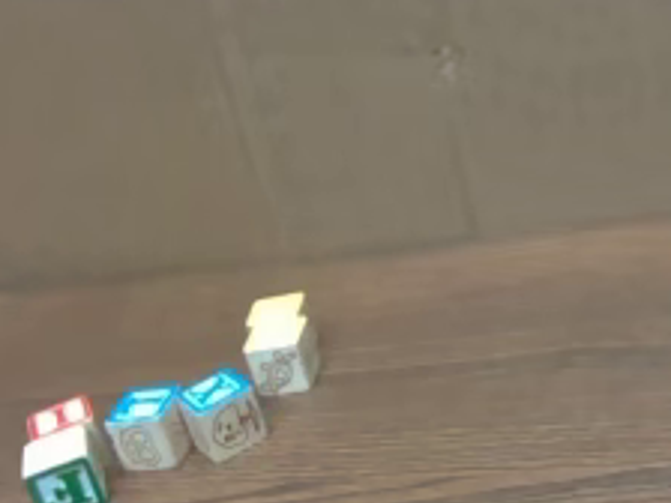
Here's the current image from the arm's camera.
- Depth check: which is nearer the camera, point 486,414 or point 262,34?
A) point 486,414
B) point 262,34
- A)
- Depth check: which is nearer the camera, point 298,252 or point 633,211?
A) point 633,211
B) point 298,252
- A)
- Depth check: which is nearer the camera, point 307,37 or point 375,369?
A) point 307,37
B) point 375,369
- B)
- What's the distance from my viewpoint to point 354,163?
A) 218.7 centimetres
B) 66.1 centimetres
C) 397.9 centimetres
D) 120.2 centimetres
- B)
